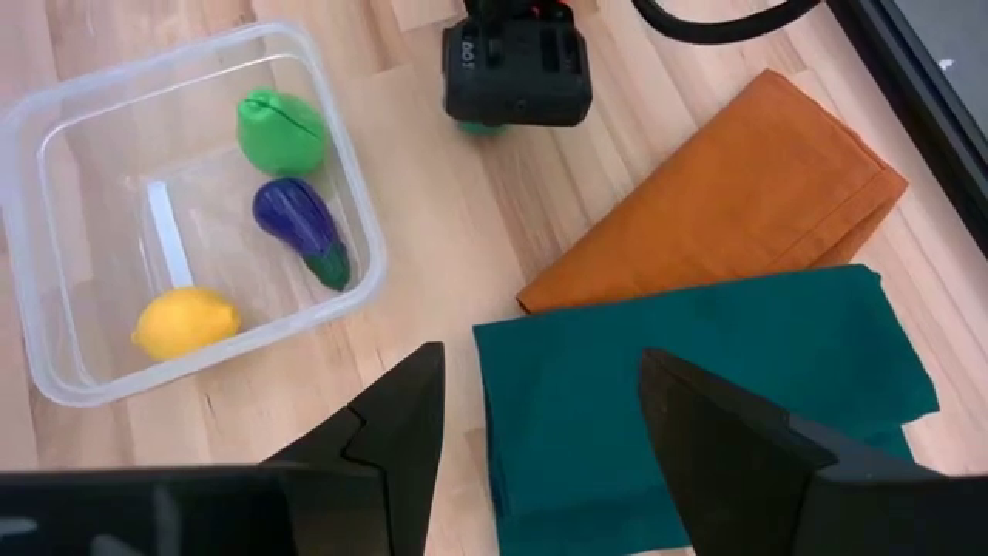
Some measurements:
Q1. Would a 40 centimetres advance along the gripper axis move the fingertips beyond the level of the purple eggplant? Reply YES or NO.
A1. YES

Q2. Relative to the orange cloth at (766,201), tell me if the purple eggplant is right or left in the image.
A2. left

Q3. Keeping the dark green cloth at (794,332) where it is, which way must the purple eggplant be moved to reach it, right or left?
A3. right

